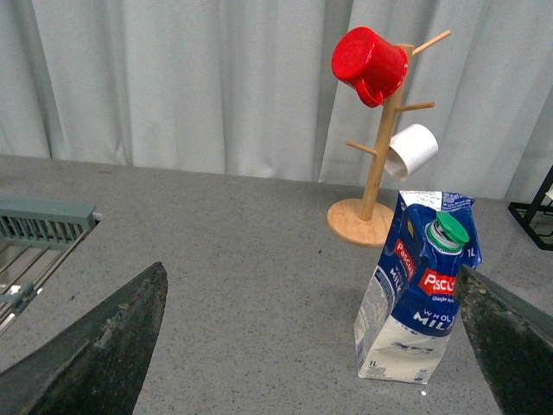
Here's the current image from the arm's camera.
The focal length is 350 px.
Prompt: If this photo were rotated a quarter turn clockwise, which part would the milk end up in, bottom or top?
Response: Bottom.

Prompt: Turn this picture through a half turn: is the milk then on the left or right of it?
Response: Left.

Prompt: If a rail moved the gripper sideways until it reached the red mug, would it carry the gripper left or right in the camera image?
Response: Right.

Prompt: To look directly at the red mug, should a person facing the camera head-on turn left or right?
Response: Left.

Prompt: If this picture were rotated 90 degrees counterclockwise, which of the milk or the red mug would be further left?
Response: The red mug.

